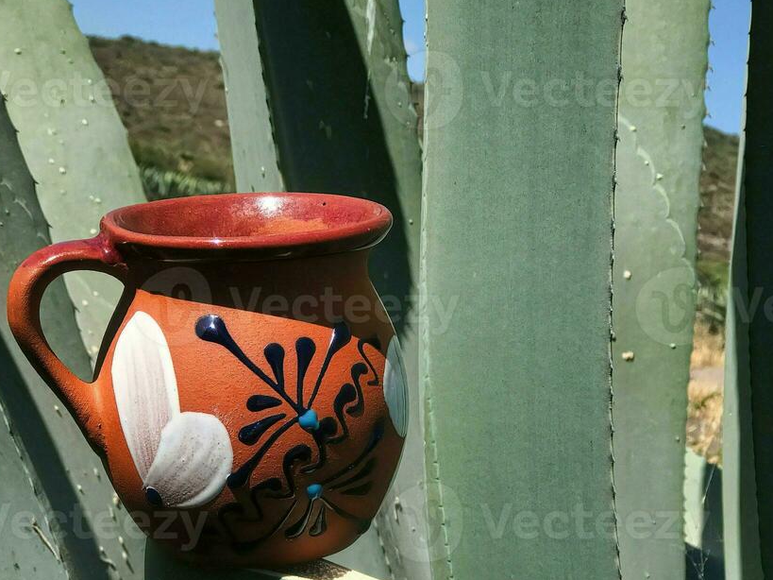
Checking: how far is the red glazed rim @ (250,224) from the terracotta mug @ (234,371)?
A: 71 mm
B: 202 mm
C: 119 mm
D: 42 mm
A
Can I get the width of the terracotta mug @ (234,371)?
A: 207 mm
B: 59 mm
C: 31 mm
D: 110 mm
D
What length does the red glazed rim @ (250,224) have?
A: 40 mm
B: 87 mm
B
